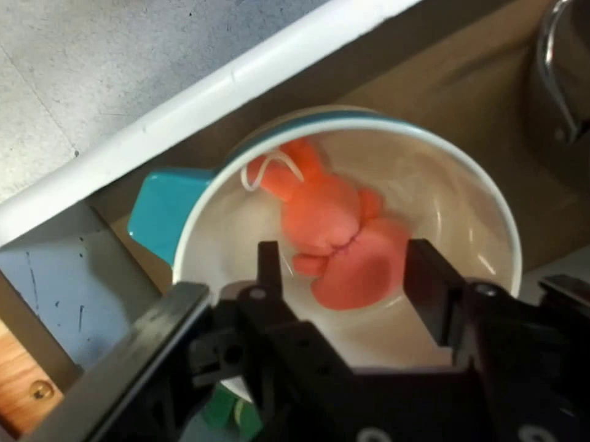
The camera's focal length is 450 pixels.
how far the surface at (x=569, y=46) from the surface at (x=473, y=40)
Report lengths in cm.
about 3.7 cm

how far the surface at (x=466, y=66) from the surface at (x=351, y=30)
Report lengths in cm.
about 9.2 cm

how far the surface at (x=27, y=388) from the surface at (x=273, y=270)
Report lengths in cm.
about 9.3 cm

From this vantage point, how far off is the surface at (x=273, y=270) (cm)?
about 13.6 cm

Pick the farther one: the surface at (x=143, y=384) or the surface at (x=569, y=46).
the surface at (x=569, y=46)

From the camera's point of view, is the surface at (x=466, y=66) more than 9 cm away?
yes

